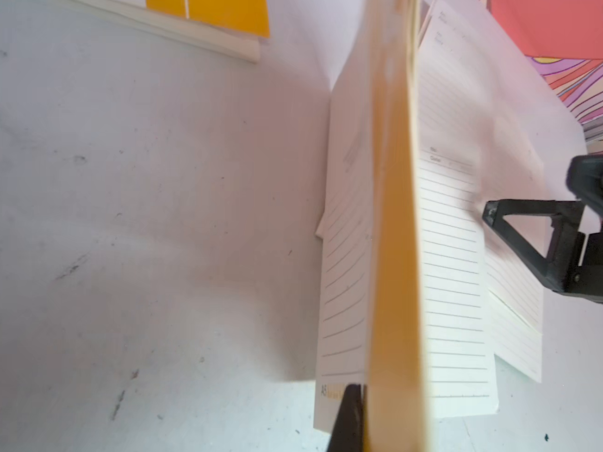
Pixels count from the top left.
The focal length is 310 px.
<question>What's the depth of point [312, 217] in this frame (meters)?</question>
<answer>About 0.202 meters.</answer>
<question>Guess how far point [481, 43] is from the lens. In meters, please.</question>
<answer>About 0.387 meters.</answer>
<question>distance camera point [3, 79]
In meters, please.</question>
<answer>About 0.148 meters.</answer>
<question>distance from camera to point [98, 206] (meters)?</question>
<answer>About 0.153 meters.</answer>
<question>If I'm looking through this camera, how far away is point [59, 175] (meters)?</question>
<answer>About 0.149 meters.</answer>
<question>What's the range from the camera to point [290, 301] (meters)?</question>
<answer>About 0.184 meters.</answer>
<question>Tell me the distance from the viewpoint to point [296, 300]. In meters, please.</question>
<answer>About 0.186 meters.</answer>
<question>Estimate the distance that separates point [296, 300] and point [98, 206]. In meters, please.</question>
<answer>About 0.102 meters.</answer>
